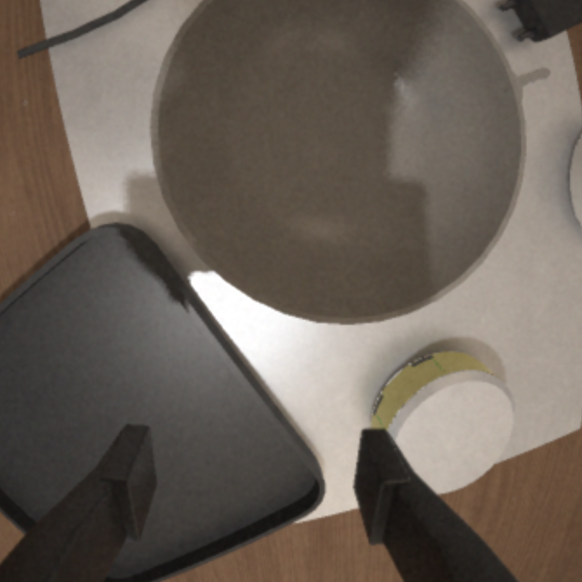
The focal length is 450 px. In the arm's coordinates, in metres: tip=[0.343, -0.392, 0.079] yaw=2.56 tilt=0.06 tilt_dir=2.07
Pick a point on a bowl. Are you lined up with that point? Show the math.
Bowl: pixel (337, 136)
Going straight down, the gripper lands at: (245, 332)
Gap right in the picture ≈ 0.043 m
Gap up in the picture ≈ 0.102 m
Picture right, in the arm's axes = (cos(yaw), sin(yaw)) = (cos(2.56), sin(2.56)) = (-0.836, 0.549)
Picture up, in the arm's axes = (-sin(yaw), cos(yaw)) = (-0.549, -0.836)
Move = gap right · picture right + gap up · picture up = 0.043 · (-0.836, 0.549) + 0.102 · (-0.549, -0.836) = (-0.092, -0.062) m
Target = tip + move = (0.343, -0.392) + (-0.092, -0.062) = (0.251, -0.454) m
Length of the move = √((-0.092)² + (-0.062)²) = 0.111 m
Lined up (within 0.02 m)? 0.111 ≥ 0.02, so no
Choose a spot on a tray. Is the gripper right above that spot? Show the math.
Tray: pixel (105, 377)
Going straight down, the gripper lands at: (245, 332)
Gap right in the picture ≈ -0.078 m
Gap up in the picture ≈ -0.026 m
Picture right, in the arm's axes = (cos(yaw), sin(yaw)) = (cos(2.56), sin(2.56)) = (-0.836, 0.549)
Picture up, in the arm's axes = (-sin(yaw), cos(yaw)) = (-0.549, -0.836)
Move = gap right · picture right + gap up · picture up = -0.078 · (-0.836, 0.549) + (-0.026) · (-0.549, -0.836) = (0.079, -0.021) m
Target = tip + move = (0.343, -0.392) + (0.079, -0.021) = (0.422, -0.413) m
Length of the move = √(0.079² + (-0.021)²) = 0.082 m
Lined up (within 0.02 m)? 0.082 ≥ 0.02, so no
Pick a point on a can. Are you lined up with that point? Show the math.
Can: pixel (447, 417)
Going straight down, the gripper lands at: (245, 332)
Gap right in the picture ≈ 0.106 m
Gap up in the picture ≈ -0.037 m
Picture right, in the arm's axes = (cos(yaw), sin(yaw)) = (cos(2.56), sin(2.56)) = (-0.836, 0.549)
Picture up, in the arm's axes = (-sin(yaw), cos(yaw)) = (-0.549, -0.836)
Move = gap right · picture right + gap up · picture up = 0.106 · (-0.836, 0.549) + (-0.037) · (-0.549, -0.836) = (-0.068, 0.089) m
Target = tip + move = (0.343, -0.392) + (-0.068, 0.089) = (0.275, -0.303) m
Length of the move = √((-0.068)² + 0.089²) = 0.112 m
Lined up (within 0.02 m)? 0.112 ≥ 0.02, so no
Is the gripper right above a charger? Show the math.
Charger: pixel (548, 6)
Going straight down, the gripper lands at: (245, 332)
Gap right in the picture ≈ 0.158 m
Gap up in the picture ≈ 0.193 m
Picture right, in the arm's axes = (cos(yaw), sin(yaw)) = (cos(2.56), sin(2.56)) = (-0.836, 0.549)
Picture up, in the arm's axes = (-sin(yaw), cos(yaw)) = (-0.549, -0.836)
Move = gap right · picture right + gap up · picture up = 0.158 · (-0.836, 0.549) + 0.193 · (-0.549, -0.836) = (-0.238, -0.075) m
Target = tip + move = (0.343, -0.392) + (-0.238, -0.075) = (0.105, -0.467) m
Length of the move = √((-0.238)² + (-0.075)²) = 0.250 m
Lined up (within 0.02 m)? 0.250 ≥ 0.02, so no
